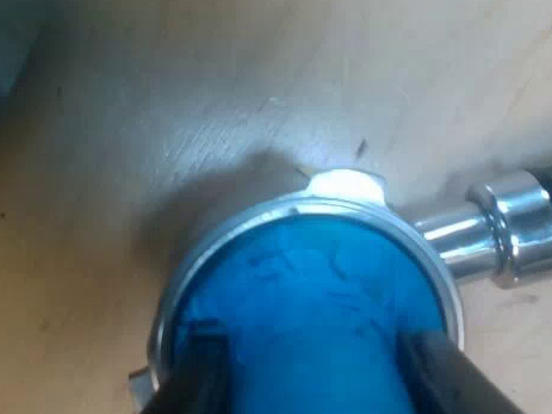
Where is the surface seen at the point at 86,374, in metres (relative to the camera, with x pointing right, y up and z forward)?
(-0.044, -0.039, 0.168)

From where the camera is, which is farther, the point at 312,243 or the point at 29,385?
the point at 29,385

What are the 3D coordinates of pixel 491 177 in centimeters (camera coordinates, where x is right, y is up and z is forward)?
(5.4, 0.7, 18.0)

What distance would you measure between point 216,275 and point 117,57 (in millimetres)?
61

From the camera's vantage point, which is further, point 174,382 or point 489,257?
point 489,257

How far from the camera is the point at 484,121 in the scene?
0.178 metres

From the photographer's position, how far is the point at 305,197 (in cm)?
12.9

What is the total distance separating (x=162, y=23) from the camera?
0.162 meters

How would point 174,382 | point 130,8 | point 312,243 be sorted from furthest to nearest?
point 130,8 → point 312,243 → point 174,382

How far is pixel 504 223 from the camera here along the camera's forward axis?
160 mm

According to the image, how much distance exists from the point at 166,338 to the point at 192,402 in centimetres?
3.7

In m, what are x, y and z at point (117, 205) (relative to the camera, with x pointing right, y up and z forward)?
(-0.036, 0.000, 0.165)

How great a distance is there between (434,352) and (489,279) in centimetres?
8.4

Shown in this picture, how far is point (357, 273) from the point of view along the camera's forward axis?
122 mm

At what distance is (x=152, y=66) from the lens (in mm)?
162

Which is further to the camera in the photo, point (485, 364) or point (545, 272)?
point (485, 364)

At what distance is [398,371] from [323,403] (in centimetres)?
2.6

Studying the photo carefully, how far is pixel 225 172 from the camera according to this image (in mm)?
168

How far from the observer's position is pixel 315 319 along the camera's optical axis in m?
0.106

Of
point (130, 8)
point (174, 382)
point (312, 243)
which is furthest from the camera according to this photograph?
point (130, 8)

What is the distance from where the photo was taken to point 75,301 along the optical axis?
0.166 metres

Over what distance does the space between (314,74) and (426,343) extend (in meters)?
0.079

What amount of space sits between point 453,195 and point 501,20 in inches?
1.70
